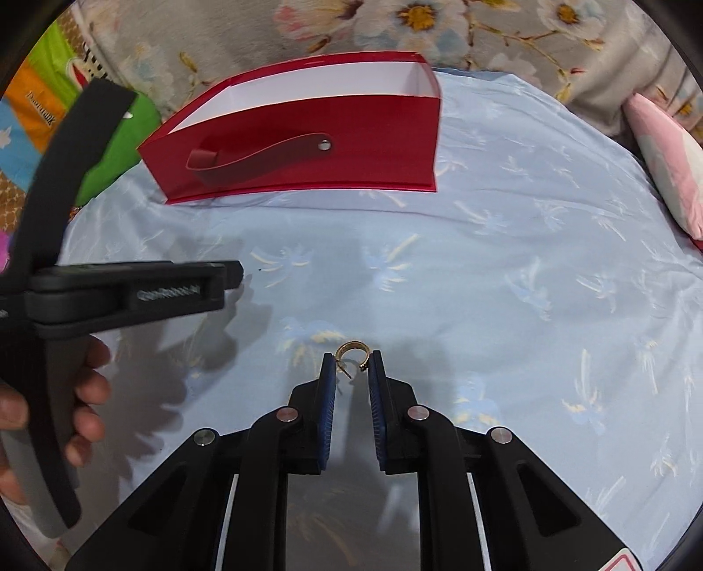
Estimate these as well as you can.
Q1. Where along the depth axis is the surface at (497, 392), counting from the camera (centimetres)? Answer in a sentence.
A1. The distance between the lens and the surface at (497, 392) is 13.1 centimetres.

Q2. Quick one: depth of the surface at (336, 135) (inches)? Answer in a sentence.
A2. The camera sees the surface at (336, 135) at a depth of 7.8 inches.

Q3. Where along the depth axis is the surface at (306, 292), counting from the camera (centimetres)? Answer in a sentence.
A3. The range from the camera to the surface at (306, 292) is 18.0 centimetres.

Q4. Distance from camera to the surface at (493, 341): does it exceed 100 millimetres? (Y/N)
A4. Y

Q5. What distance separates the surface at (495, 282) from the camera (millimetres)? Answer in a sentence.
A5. The z-distance from the camera to the surface at (495, 282) is 172 millimetres.

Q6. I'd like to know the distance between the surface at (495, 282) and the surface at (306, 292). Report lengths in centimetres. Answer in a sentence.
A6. distance from the surface at (495, 282) to the surface at (306, 292) is roughly 13.1 centimetres

